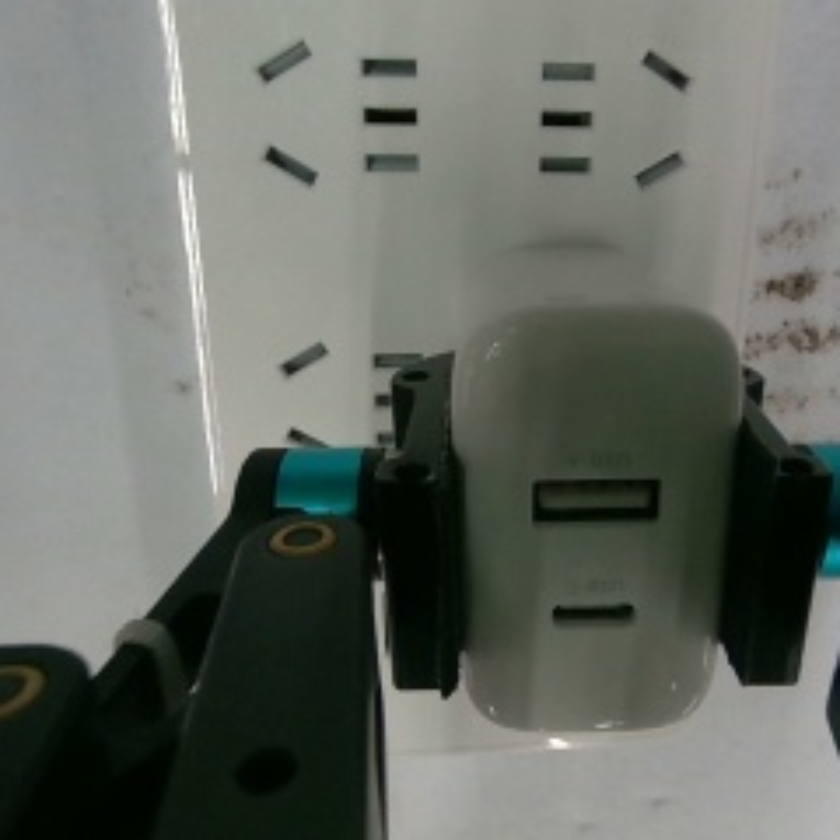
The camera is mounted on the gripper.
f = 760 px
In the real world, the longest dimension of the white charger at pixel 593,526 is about 2 inches.
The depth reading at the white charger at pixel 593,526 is 3 inches.
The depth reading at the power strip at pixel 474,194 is 4 inches.
